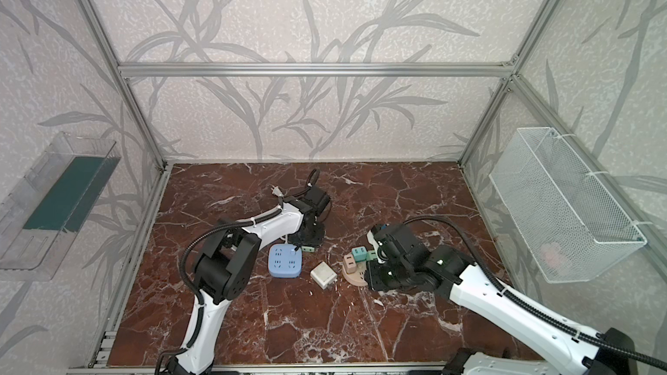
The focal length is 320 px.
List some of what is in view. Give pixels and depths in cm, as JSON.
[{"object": "white plug adapter", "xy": [323, 273], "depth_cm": 91.5}]
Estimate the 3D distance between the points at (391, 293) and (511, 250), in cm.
44.5
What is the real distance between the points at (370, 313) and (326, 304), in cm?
12.2
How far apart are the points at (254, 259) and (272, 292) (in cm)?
37.8
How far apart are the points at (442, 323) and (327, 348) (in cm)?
31.9
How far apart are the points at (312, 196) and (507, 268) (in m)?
0.69
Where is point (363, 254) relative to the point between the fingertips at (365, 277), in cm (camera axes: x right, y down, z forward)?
1.8, -3.5, 11.3
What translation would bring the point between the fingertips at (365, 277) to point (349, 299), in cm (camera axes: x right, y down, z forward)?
-2.5, 9.0, 10.7
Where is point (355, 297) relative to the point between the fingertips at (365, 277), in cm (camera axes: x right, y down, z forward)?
-0.6, 8.6, 11.3
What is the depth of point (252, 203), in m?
1.12
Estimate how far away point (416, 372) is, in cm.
77.0
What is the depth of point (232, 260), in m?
0.56
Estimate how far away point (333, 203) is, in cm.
111.9
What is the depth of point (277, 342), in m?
0.82
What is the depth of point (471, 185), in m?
1.23
